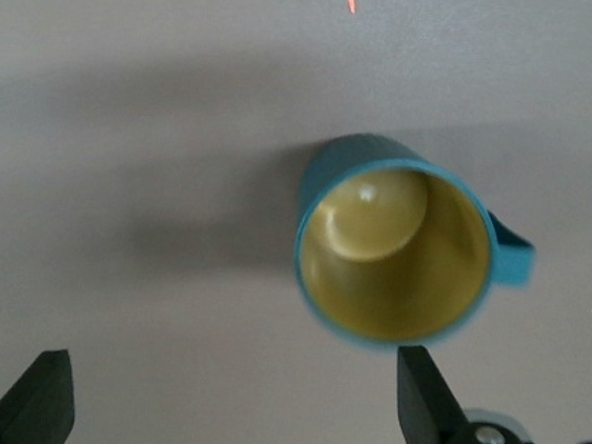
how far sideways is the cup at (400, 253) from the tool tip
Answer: 8.3 cm to the right or so.
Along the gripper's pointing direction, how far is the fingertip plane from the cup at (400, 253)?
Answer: Roughly 14.0 cm ahead of the tips.
